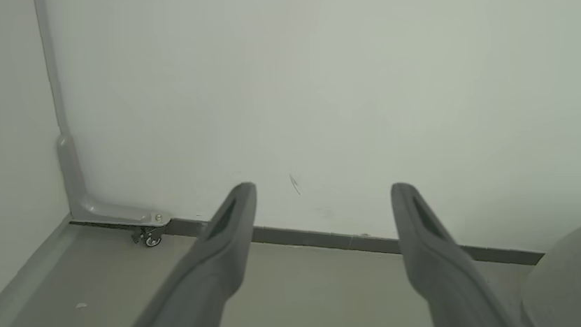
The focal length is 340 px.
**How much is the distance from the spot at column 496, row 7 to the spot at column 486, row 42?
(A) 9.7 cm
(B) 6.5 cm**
(B)

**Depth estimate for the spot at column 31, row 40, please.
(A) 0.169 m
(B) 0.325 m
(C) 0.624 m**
(C)

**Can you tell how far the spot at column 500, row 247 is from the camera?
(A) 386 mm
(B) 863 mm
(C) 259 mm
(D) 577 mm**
(B)

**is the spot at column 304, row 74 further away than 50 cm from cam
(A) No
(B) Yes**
(B)

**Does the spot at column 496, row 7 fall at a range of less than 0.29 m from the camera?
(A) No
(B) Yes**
(A)

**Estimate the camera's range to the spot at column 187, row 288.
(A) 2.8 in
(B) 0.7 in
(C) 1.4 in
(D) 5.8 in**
(A)

